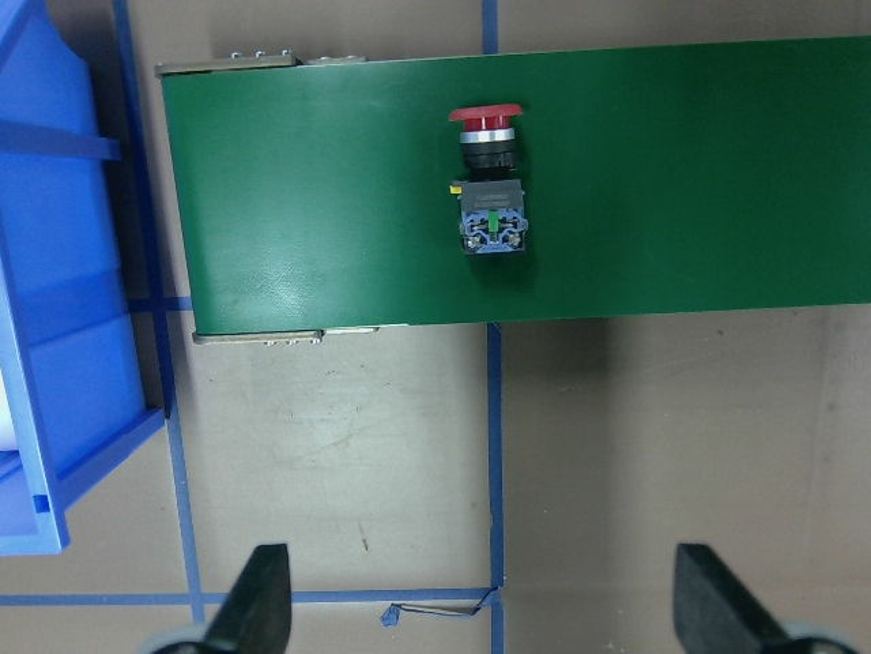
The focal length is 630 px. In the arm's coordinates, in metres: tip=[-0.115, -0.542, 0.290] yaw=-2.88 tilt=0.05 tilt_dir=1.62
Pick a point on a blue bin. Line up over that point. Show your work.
Blue bin: at (74, 414)
Going straight down, the gripper lands at: (463, 340)
Error right in the picture ~ -0.234 m
Error up in the picture ~ -0.024 m
Picture right, in the arm's axes = (cos(yaw), sin(yaw)) = (cos(-2.88), sin(-2.88)) = (-0.966, -0.259)
Picture up, in the arm's axes = (-sin(yaw), cos(yaw)) = (0.259, -0.966)
Move = error right * picture right + error up * picture up = -0.234 * (-0.966, -0.259) + (-0.024) * (0.259, -0.966) = (0.220, 0.084) m
New position = tip + move = (-0.115, -0.542) + (0.220, 0.084) = (0.105, -0.458) m
Length of the move = sqrt(0.220**2 + 0.084**2) = 0.235 m
Already lined up (within 0.02 m)? 0.235 >= 0.02, so no
